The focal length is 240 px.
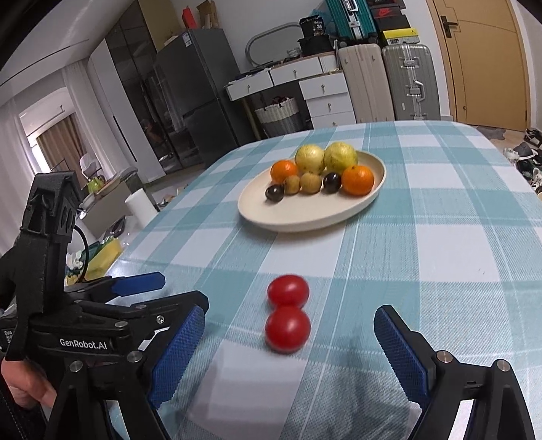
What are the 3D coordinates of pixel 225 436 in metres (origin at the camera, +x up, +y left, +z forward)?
(-0.143, 0.035, 0.104)

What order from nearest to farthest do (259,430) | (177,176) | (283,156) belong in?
1. (259,430)
2. (283,156)
3. (177,176)

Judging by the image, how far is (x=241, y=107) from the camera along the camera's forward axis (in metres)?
2.01

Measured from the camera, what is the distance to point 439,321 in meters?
0.12

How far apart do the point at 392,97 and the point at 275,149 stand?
1.32m

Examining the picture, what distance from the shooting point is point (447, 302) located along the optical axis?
12.7 cm

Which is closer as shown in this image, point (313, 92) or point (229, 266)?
point (229, 266)

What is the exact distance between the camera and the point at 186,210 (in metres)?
0.44

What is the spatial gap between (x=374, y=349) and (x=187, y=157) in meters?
2.80

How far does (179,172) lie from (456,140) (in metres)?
2.97

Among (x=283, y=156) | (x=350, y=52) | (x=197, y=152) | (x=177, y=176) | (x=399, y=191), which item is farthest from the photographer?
(x=177, y=176)

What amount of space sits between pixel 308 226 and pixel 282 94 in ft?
7.13

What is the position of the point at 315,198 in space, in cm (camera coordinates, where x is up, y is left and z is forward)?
(2.8, -5.7, 29.7)

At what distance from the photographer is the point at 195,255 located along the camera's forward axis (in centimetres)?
29.7

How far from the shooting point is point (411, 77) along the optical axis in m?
1.14

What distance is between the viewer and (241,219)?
1.075 ft

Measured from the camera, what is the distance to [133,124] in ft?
8.03

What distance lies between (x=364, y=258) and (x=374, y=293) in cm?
4.1

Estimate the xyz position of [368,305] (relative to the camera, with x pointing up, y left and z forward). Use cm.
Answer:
(-6.3, -7.2, 15.5)

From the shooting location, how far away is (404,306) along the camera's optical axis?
0.462 ft

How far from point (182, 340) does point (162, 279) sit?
169mm

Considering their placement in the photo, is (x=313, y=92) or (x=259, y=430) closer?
(x=259, y=430)

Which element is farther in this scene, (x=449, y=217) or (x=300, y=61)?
(x=300, y=61)
